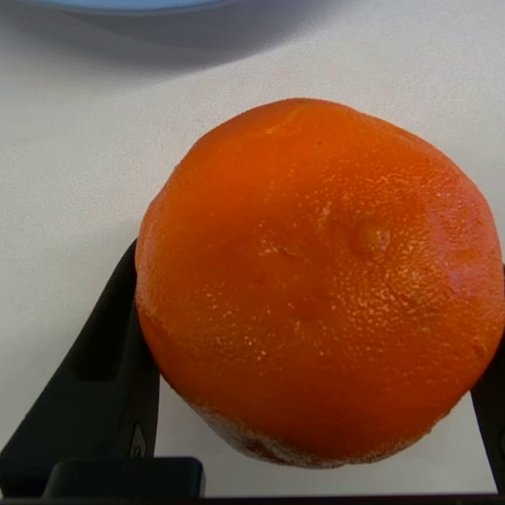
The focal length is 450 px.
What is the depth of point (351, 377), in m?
0.063
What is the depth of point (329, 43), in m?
0.146
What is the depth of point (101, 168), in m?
0.137
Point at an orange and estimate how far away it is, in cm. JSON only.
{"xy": [320, 297], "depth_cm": 6.4}
